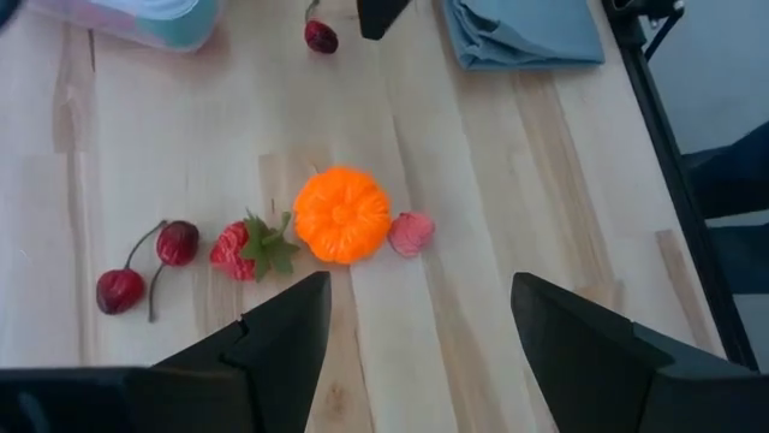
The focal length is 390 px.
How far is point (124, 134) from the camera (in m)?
0.226
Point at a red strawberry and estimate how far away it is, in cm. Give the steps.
Location: (238, 266)
Endpoints: (224, 230), (237, 280)
Apparent size = √((237 - 224)² + (280 - 230)²) = 52 px
Actual size ≈ 2.7 cm
Distance = focal length × actual size / apparent size = 390 × 2.7 / 52 = 20.2 cm
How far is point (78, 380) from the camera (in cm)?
3.5
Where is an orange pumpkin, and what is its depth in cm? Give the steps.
Location: (343, 202)
Endpoints: (342, 167), (342, 262)
Apparent size = 262 - 167 = 95 px
Actual size ≈ 5.0 cm
Distance = focal length × actual size / apparent size = 390 × 5.0 / 95 = 20.5 cm
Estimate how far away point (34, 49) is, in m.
0.229
